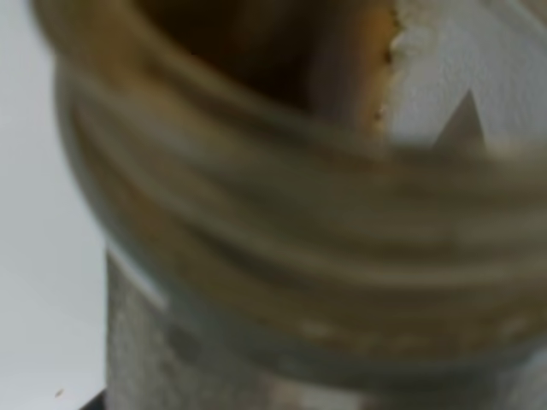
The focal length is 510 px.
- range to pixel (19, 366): 11.5 in
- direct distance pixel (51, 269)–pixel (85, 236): 0.9 in
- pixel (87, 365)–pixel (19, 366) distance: 2.7 in
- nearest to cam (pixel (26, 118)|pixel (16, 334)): Pixel (26, 118)
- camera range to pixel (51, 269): 10.7 in
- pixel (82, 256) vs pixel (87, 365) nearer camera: Pixel (82, 256)
